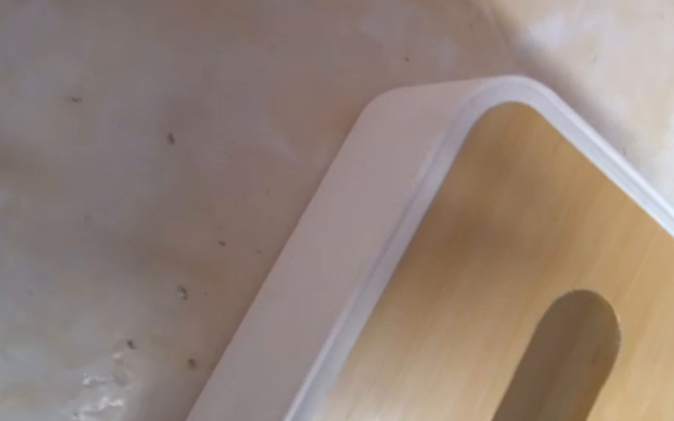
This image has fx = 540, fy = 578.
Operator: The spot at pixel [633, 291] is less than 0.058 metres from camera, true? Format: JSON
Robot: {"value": false}
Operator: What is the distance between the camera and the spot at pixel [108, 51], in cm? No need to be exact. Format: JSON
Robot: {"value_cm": 15}
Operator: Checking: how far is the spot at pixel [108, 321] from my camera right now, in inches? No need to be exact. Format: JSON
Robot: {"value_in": 6}
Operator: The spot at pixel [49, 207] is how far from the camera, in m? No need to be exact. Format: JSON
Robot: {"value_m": 0.15}
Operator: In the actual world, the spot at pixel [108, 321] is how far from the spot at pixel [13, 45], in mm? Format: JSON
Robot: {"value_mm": 64}
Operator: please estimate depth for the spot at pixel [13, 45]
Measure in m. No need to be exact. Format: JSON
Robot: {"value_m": 0.14}
